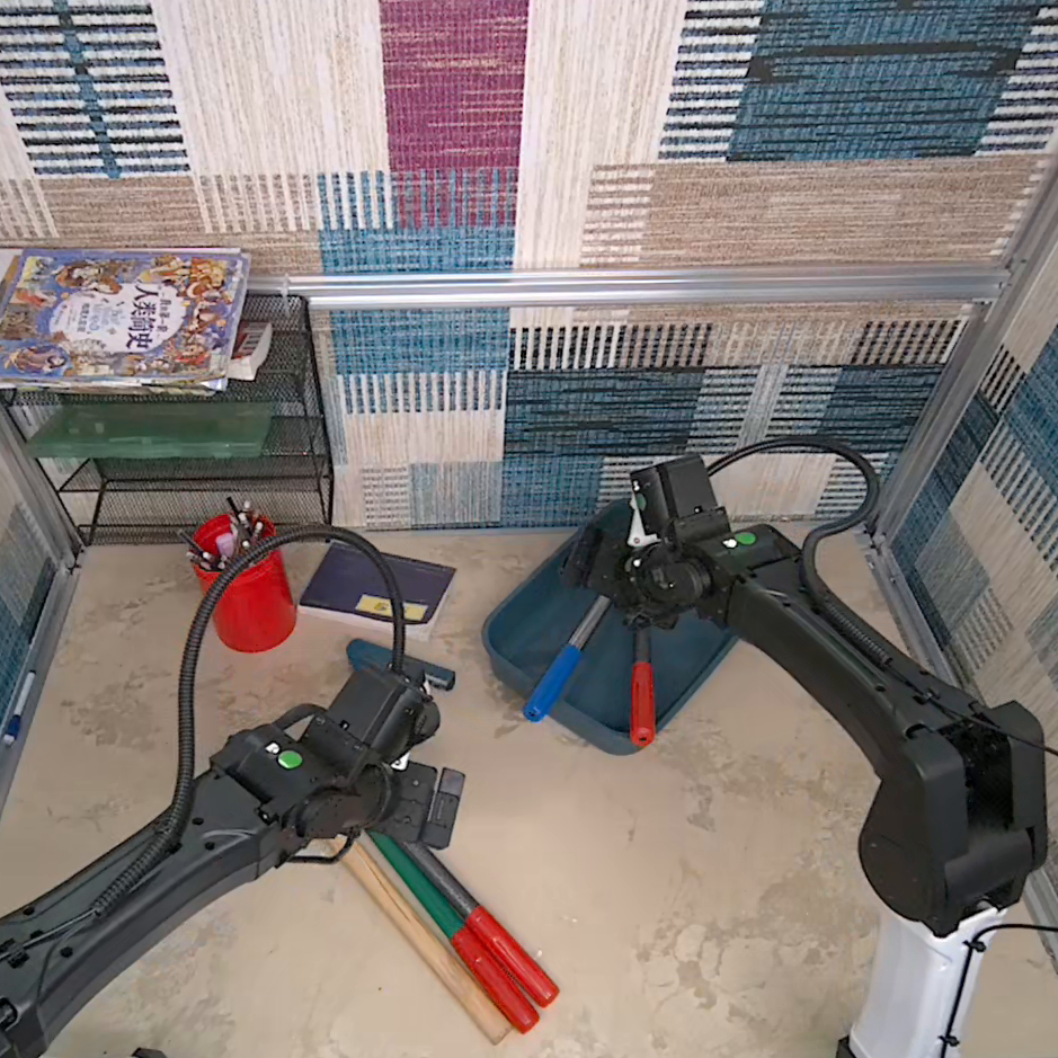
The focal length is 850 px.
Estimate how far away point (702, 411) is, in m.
1.132
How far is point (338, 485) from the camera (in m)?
1.203
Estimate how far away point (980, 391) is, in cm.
105.3
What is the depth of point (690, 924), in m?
0.882
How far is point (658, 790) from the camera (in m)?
0.976
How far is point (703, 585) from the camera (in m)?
0.667
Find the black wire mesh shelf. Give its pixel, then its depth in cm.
(295, 465), 117.0 cm
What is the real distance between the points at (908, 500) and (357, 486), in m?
0.780
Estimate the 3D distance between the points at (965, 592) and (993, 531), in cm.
9.3
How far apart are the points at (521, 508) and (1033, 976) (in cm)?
80.8
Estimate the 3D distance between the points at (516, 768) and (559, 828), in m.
0.094
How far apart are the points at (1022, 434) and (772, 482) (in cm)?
31.4
